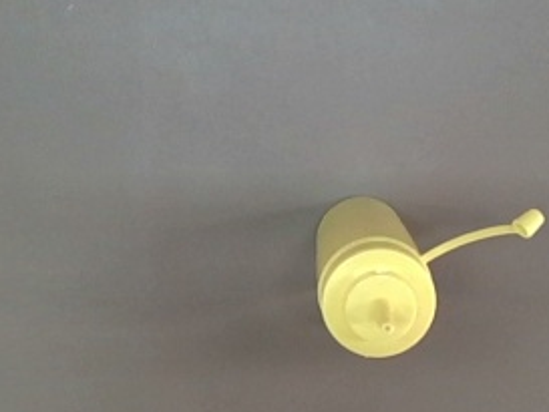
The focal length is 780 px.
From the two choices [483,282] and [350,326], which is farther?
[483,282]

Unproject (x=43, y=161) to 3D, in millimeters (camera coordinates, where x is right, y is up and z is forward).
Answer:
(-167, 32, 575)

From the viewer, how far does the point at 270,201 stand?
0.57 meters

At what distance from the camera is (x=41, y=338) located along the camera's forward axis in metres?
0.60

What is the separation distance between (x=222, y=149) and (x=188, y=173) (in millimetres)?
31

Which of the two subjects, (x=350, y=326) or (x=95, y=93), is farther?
(x=95, y=93)

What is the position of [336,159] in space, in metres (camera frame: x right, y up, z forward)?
(0.045, 0.033, 0.564)

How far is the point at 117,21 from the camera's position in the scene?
21.87 inches

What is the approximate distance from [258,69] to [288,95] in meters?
0.03

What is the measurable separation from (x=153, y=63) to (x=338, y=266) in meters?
0.24

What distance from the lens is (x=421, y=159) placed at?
0.56 meters

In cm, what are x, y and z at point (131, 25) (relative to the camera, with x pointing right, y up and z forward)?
(-9.9, 12.6, 55.5)

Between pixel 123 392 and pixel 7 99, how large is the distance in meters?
0.24

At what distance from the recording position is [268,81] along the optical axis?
0.56 m

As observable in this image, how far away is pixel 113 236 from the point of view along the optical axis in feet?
1.91

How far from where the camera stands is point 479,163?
1.837 feet

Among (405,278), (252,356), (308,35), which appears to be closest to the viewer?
(405,278)

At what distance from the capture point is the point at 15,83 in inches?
22.29

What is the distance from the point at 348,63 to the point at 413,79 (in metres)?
0.05

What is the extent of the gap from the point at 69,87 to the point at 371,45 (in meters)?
0.22

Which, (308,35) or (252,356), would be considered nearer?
(308,35)

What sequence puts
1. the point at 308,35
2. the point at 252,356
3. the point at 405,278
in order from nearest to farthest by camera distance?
1. the point at 405,278
2. the point at 308,35
3. the point at 252,356

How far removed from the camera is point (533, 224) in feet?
1.50
